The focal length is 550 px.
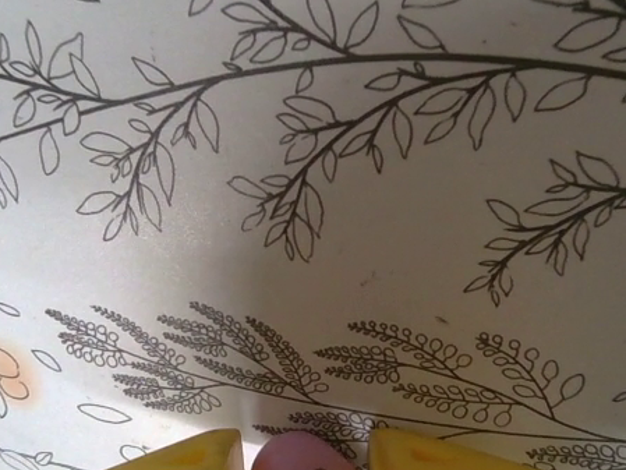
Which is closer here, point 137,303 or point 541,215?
point 541,215

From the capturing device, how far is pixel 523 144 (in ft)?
0.21

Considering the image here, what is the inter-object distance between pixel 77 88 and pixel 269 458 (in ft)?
0.21

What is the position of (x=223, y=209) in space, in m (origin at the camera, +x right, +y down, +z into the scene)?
(-0.013, -0.004, 0.078)

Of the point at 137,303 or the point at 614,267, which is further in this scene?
the point at 137,303

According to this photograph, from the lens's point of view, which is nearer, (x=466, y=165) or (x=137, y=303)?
(x=466, y=165)

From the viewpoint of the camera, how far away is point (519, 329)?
0.08 metres

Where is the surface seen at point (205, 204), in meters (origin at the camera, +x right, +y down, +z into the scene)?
(-0.015, -0.004, 0.078)

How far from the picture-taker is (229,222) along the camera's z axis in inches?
3.09

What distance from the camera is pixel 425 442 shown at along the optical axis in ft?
0.27

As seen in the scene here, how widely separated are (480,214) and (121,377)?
69mm

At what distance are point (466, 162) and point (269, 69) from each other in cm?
2.7

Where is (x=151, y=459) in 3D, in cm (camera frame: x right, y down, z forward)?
(-2.3, 3.2, 7.7)

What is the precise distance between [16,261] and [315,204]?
0.06 meters

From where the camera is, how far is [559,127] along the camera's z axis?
0.06m

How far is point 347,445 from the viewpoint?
0.09 m

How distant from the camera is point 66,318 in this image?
0.311 feet

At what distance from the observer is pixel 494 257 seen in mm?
72

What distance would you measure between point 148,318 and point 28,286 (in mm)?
23

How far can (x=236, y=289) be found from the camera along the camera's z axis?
0.273 ft

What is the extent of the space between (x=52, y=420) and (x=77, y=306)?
0.03 metres
